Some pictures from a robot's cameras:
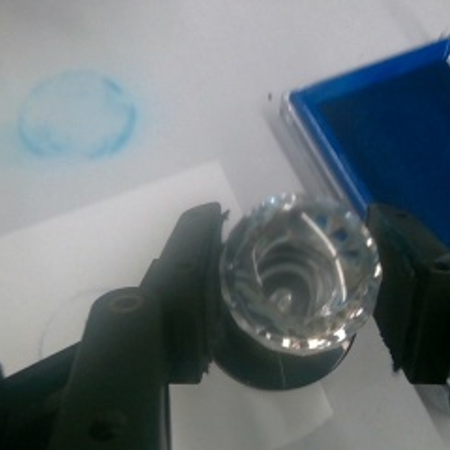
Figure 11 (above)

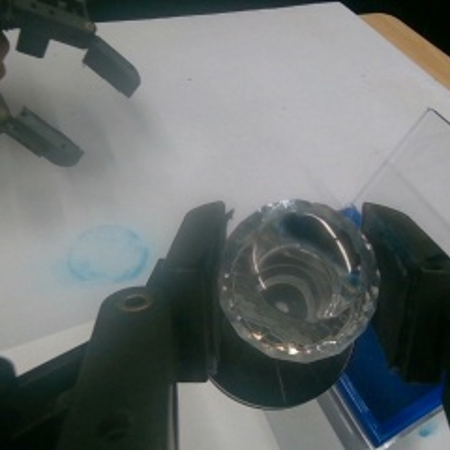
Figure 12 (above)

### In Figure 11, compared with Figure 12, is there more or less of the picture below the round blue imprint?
more

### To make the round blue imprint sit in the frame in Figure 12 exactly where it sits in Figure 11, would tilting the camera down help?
yes

